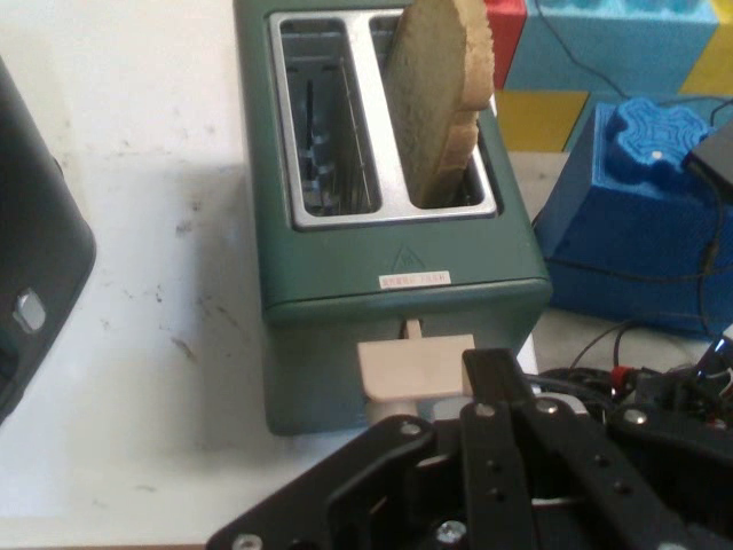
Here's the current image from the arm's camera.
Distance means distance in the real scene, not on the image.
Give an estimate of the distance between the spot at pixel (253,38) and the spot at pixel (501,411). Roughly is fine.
Just about 29 centimetres.
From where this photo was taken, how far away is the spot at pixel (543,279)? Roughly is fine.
Looks like 30 centimetres.
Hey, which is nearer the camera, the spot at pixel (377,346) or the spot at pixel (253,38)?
The spot at pixel (377,346) is the nearer one.
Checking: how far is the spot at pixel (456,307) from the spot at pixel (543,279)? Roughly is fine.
~4 centimetres
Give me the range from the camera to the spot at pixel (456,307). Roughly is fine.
The camera is 29 centimetres from the spot at pixel (456,307).
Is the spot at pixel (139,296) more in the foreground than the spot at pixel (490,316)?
Nope.
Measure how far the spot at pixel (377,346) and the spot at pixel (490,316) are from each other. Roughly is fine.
Estimated: 6 centimetres.
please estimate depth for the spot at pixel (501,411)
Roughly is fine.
Around 13 centimetres.
